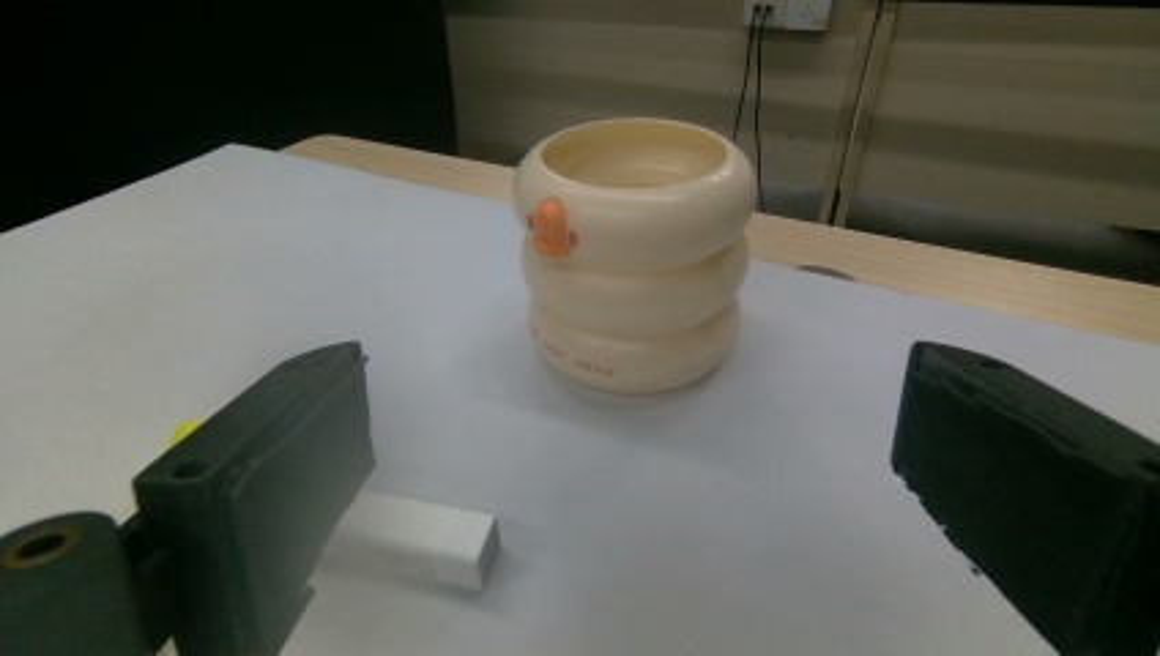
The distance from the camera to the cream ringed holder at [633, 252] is 22.4 centimetres.
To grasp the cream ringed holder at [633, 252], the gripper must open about 9.6 centimetres.
